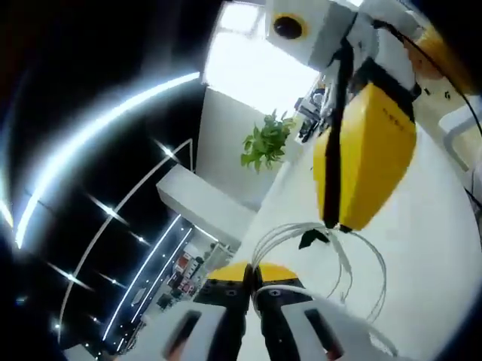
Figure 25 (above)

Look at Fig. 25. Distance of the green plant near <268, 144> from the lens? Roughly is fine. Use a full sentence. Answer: Measured from the camera, the green plant near <268, 144> is 0.9 meters away.
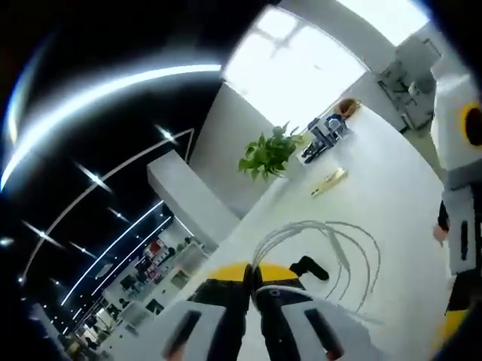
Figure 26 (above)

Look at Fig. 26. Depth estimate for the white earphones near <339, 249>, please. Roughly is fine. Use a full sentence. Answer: The distance between the lens and the white earphones near <339, 249> is 0.2 meters.
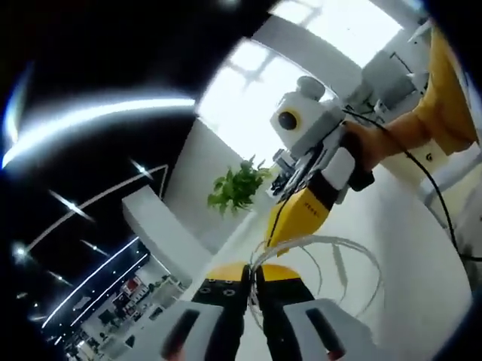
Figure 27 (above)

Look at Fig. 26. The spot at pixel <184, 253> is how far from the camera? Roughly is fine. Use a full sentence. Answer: Looking through the camera, the spot at pixel <184, 253> is about 1.9 meters away.
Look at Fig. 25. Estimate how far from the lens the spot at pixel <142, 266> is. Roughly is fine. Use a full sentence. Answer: The depth at the spot at pixel <142, 266> is 3.7 meters.
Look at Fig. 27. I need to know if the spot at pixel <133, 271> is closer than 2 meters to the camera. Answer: No.
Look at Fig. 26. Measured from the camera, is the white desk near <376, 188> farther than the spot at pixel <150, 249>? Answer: No.
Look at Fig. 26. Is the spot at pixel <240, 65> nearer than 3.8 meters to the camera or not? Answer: Yes.
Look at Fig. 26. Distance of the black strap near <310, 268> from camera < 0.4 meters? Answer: Yes.
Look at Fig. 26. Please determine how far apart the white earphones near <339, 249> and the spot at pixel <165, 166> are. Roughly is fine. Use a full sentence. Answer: Measured in 3D, the distance from the white earphones near <339, 249> to the spot at pixel <165, 166> is 3.1 meters.
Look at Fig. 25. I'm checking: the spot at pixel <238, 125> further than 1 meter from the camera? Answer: Yes.
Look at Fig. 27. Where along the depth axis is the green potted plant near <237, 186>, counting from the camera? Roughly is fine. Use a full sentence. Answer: Judging by eye, the green potted plant near <237, 186> is 0.9 meters from the camera.
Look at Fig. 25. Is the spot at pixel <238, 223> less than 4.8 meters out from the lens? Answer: Yes.
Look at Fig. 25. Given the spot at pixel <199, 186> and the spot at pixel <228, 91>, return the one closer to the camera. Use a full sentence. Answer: Comparing how far the spot at pixel <199, 186> and the spot at pixel <228, 91> are from the camera, the nearer is the spot at pixel <228, 91>.
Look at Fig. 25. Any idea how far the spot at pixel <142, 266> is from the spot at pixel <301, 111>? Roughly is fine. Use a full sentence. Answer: Measured point to point, the spot at pixel <142, 266> and the spot at pixel <301, 111> are 5.4 meters apart.
